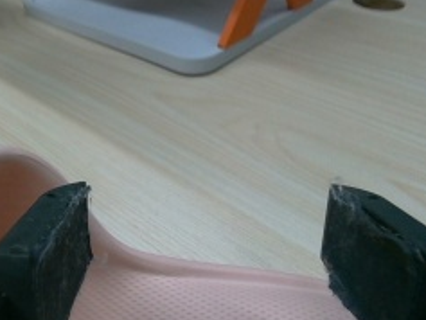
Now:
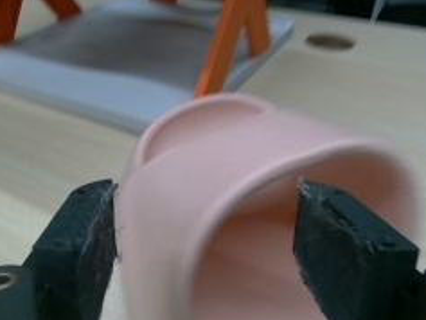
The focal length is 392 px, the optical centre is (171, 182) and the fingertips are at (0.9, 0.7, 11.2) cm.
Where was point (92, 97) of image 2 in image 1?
[130, 34]
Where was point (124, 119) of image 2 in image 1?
[154, 54]
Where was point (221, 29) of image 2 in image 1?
out of view
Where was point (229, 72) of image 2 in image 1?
[260, 21]
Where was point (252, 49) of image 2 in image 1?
[289, 2]
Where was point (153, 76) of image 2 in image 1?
[189, 20]
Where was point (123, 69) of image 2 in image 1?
[164, 12]
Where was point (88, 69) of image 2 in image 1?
[133, 11]
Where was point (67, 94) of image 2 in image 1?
[108, 30]
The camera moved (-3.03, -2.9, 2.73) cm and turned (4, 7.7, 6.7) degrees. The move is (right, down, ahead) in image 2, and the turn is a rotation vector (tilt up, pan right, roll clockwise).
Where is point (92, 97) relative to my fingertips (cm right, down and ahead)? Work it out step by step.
In image 1: (130, 34)
Lens distortion: small
Without the rotation = (130, 34) rotated by (-4, -7.7, -6.7) degrees = (62, 70)
Parallax in x = 62 - 92 = -30 px
Pixels from centre = 62 - 171 = -109 px
Depth = (focal length * move right - pixels from centre * move ahead) / parallax = (392 * (-3.03) - (-109) * 2.73) / (-30) = (-1187.76 - (-297.57)) / (-30) = -890.19 / (-30) = 29.7 cm
Right of the camera = (x - centre x) * depth / focal length = (92 - 171) * 29.7 / 392 = -6.0 cm
Down from the camera = (y - centre y) * depth / focal length = (97 - 182) * 29.7 / 392 = -6.4 cm
From the fingertips = (right, down, depth) - fingertips = (-6.0, -6.4, 29.7) - (0.9, 0.7, 11.2) = (-6.9, -7.1, 18.5) cm
Between the fingers? no
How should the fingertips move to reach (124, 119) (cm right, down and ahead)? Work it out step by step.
In image 1: (154, 54)
Lens distortion: small
Without the rotation = (154, 54) rotated by (-4, -7.7, -6.7) degrees = (88, 88)
Parallax in x = 88 - 124 = -36 px
Pixels from centre = 88 - 171 = -83 px
Depth = (focal length * move right - pixels from centre * move ahead) / parallax = (392 * (-3.03) - (-83) * 2.73) / (-36) = (-1187.76 - (-226.59)) / (-36) = -961.17 / (-36) = 26.7 cm
Right of the camera = (x - centre x) * depth / focal length = (124 - 171) * 26.7 / 392 = -3.2 cm
Down from the camera = (y - centre y) * depth / focal length = (119 - 182) * 26.7 / 392 = -4.3 cm
From the fingertips = (right, down, depth) - fingertips = (-3.2, -4.3, 26.7) - (0.9, 0.7, 11.2) = (-4.1, -5.0, 15.5) cm
Between the fingers? no
